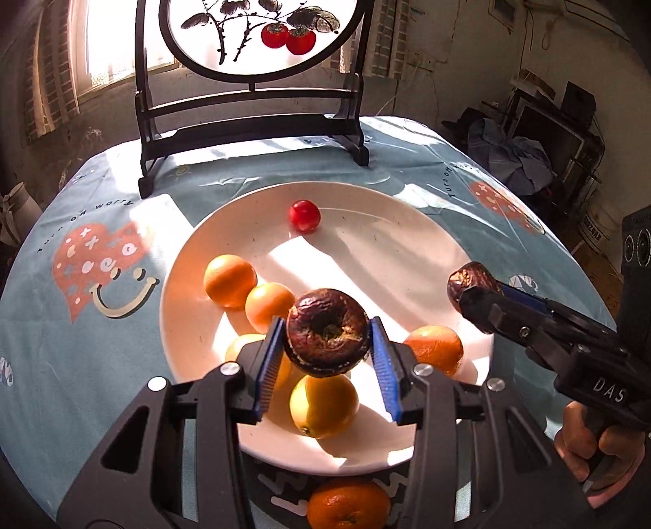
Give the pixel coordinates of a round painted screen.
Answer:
(254, 44)

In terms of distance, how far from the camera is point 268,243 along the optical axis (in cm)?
23.0

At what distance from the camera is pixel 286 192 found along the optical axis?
0.251 metres

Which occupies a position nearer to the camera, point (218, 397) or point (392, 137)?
point (218, 397)

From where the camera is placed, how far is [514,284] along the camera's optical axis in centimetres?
22.5

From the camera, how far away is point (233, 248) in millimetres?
213

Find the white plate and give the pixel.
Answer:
(431,228)

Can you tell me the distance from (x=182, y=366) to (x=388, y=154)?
43.9 cm

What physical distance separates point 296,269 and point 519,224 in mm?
355

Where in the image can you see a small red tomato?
(304, 216)

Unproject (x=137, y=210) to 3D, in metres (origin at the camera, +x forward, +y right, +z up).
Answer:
(0.248, -0.240, 0.061)

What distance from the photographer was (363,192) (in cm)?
26.4

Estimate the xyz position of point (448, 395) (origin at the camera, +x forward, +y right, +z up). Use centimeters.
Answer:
(6.2, 3.8, -4.3)

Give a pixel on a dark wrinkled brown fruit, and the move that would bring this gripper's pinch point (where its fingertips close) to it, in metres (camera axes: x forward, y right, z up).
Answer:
(328,338), offset (-0.024, 0.001, -0.001)

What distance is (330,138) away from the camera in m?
0.464

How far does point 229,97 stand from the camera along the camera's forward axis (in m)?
0.297

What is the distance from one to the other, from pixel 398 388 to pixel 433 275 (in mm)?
174

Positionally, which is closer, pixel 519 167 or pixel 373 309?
pixel 373 309

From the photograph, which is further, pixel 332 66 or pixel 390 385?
pixel 332 66

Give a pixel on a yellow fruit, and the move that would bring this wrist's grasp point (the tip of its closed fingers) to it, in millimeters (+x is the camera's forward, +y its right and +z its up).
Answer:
(324, 407), offset (-21, -1, -40)

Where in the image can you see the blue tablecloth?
[81, 326]

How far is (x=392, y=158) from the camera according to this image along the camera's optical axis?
1.332 ft

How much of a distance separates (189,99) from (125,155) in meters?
0.229
